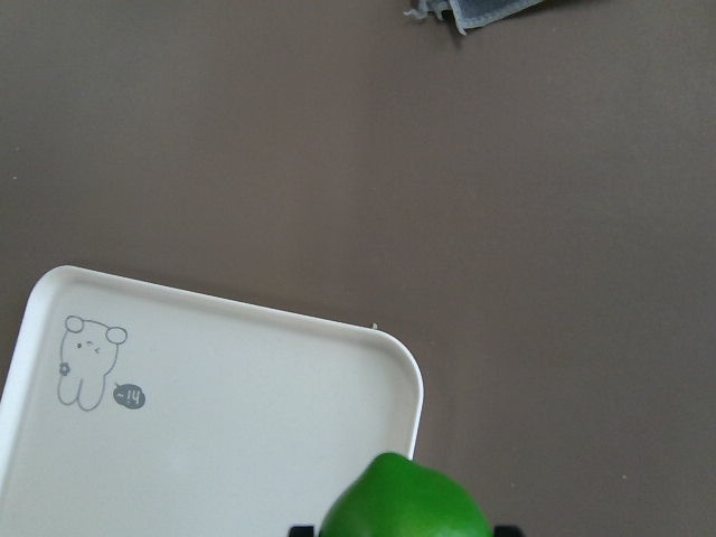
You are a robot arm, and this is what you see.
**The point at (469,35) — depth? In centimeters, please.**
33 cm

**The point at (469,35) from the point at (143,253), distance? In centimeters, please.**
27 cm

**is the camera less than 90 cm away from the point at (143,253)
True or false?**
true

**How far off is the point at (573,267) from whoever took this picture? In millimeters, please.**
282 mm

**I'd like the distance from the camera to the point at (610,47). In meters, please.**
0.30 m

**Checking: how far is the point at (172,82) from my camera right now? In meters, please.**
0.40 m

